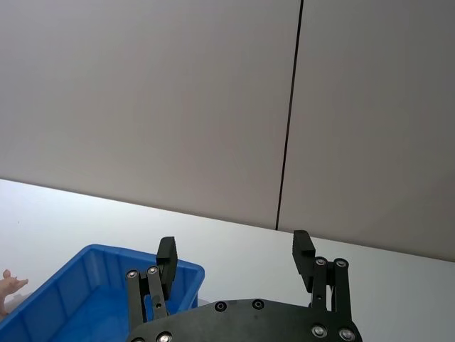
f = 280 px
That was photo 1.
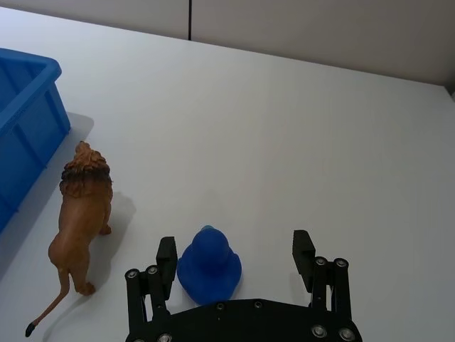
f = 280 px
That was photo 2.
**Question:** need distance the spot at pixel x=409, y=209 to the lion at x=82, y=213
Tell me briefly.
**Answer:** About 295 mm apart.

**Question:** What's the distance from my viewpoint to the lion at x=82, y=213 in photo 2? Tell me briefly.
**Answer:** 185 mm or so.

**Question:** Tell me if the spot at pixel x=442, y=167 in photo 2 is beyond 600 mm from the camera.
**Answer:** no

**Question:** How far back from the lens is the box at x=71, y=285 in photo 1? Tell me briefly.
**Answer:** Roughly 363 mm from the viewpoint.

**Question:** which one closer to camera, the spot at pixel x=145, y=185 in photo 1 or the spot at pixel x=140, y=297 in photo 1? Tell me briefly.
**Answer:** The spot at pixel x=140, y=297 in photo 1 is closest.

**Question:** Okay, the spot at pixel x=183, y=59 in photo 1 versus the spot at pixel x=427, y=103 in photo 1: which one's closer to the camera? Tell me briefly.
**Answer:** The spot at pixel x=427, y=103 in photo 1 is the nearer one.

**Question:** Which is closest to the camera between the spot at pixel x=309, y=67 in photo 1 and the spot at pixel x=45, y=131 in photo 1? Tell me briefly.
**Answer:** The spot at pixel x=309, y=67 in photo 1 is closer.

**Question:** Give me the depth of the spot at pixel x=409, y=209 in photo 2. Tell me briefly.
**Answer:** The depth is 278 mm.

